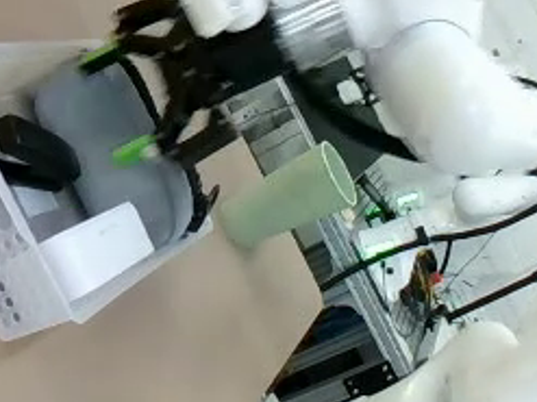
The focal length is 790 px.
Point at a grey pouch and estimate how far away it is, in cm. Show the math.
Position in the image: (96, 111)
Edges: (68, 66), (168, 244)
Span in the image = √((168 − 68)² + (244 − 66)²) = 204 px
True span ≈ 18.3 cm
Depth = focal length × true span / span in the image = 790 × 18.3 / 204 = 70.9 cm
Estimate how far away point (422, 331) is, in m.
2.326
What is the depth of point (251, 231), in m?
0.996
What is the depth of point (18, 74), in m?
0.659
